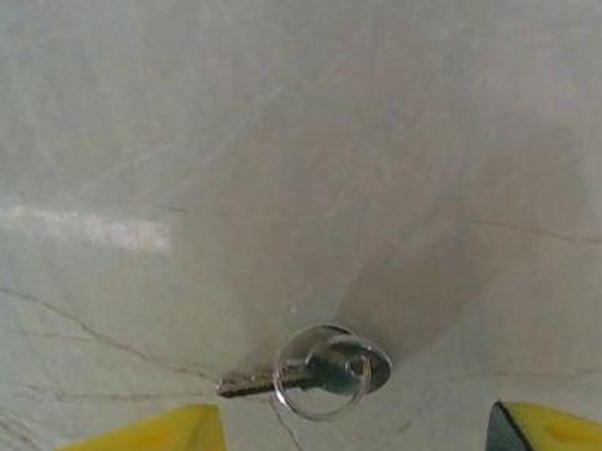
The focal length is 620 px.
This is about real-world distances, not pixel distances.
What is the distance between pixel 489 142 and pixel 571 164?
0.040 ft

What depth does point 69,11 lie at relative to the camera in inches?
3.37

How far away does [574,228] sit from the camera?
89 mm

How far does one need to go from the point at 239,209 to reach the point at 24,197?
3.4cm

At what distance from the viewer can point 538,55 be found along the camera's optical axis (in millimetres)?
80

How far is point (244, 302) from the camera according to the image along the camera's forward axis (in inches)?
3.98

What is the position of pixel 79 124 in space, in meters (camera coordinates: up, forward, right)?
(0.015, 0.092, -0.032)

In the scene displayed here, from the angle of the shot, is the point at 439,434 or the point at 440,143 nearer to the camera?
the point at 440,143

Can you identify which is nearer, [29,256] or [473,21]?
[473,21]

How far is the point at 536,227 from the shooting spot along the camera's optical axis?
90 mm

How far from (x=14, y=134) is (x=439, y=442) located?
8.6 cm

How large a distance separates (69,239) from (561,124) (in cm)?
7.6

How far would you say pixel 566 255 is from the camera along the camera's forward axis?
0.298 ft

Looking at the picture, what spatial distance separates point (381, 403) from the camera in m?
0.106

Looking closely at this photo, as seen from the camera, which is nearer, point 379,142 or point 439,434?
point 379,142

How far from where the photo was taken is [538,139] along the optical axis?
0.277 feet

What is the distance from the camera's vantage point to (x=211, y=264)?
9.9 centimetres

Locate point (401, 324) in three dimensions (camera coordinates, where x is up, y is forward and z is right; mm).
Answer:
(-16, 99, 16)

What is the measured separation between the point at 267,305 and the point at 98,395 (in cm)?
3.7

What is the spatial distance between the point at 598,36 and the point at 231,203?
0.057 meters

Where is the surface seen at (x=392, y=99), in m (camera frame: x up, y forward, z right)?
(0.018, 0.085, 0.013)
